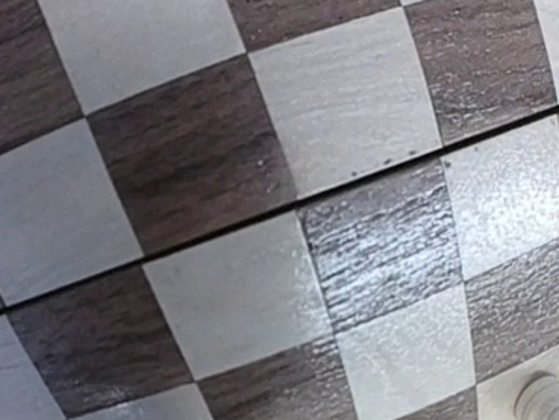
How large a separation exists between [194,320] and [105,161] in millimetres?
35

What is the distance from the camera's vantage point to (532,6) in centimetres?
9.5

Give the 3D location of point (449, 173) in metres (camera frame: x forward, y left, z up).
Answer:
(0.101, -0.034, 0.007)

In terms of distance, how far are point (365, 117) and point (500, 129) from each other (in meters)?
0.03

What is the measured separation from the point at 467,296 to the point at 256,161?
5.6cm

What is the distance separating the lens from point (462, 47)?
95 mm

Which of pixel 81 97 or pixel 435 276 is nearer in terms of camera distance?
pixel 81 97

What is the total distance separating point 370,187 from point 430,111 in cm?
1.9

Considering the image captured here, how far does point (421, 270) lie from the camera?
0.10m

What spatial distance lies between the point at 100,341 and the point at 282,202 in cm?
4.6

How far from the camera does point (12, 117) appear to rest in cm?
8.3

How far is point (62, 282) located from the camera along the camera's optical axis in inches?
3.66

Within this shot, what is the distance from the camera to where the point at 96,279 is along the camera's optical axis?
0.09 metres

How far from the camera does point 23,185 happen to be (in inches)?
3.42

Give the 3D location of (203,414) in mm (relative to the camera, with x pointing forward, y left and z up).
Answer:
(106, 16, -44)

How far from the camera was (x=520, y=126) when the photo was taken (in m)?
0.10

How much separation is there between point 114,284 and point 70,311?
0.01 m

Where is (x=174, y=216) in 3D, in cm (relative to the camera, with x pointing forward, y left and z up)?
(9.3, 1.9, -0.1)

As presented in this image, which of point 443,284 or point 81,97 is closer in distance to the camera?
point 81,97

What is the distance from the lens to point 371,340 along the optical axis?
10.8cm
